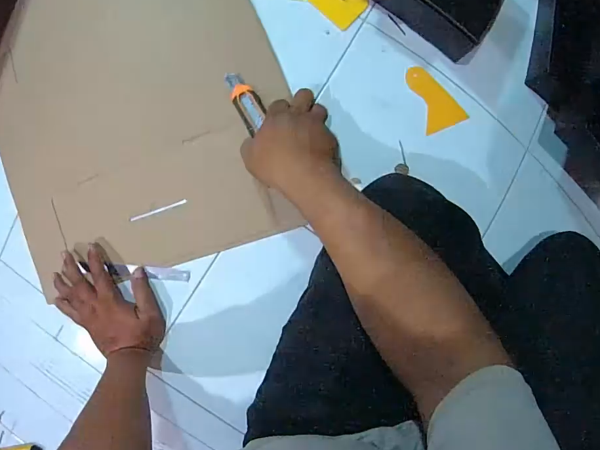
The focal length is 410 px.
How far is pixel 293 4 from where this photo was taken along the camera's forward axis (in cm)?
51.8

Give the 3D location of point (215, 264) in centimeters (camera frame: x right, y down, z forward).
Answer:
(-11.3, 5.2, 53.1)

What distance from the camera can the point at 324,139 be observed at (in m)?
0.442

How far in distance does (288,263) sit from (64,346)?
0.364 m

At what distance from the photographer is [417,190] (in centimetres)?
47.1

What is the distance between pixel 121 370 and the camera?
0.448 m

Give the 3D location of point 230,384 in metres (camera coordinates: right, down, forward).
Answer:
(-0.089, 0.216, 0.515)

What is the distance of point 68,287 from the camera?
485mm

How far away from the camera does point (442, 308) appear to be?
32.4 centimetres

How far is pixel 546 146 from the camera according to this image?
1.804 ft

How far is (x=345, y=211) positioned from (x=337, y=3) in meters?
0.338

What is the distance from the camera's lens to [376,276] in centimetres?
34.7

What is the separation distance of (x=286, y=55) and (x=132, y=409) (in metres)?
0.493

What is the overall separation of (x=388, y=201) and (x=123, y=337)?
375mm

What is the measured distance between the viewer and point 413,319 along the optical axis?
0.323 meters

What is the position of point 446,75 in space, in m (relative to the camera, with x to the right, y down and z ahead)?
(0.226, -0.217, 0.538)

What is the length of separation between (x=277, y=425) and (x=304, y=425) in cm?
4.0
